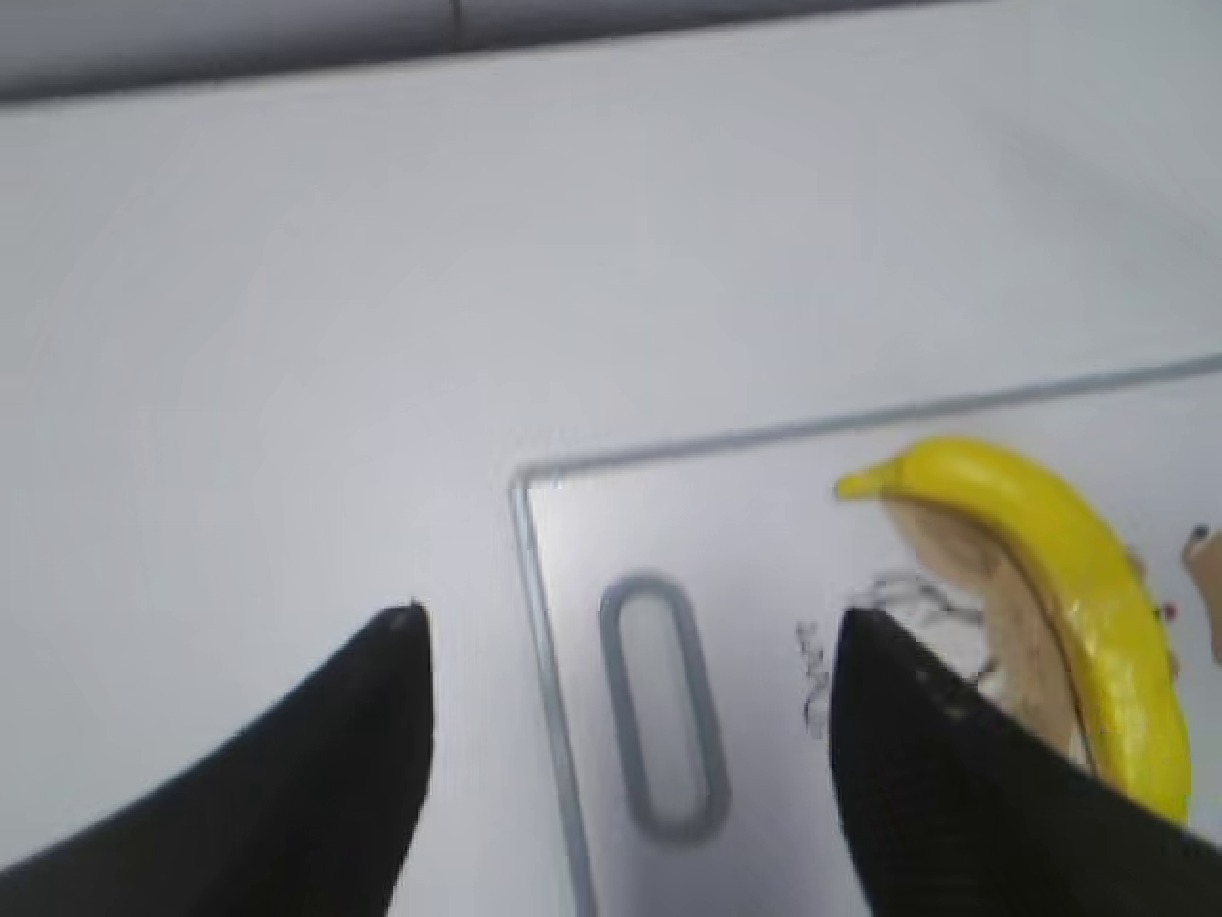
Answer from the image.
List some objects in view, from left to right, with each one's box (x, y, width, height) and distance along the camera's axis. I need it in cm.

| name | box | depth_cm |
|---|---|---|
| white cutting board | [514, 357, 708, 560] | 39.8 |
| yellow banana | [836, 437, 355, 386] | 36.4 |

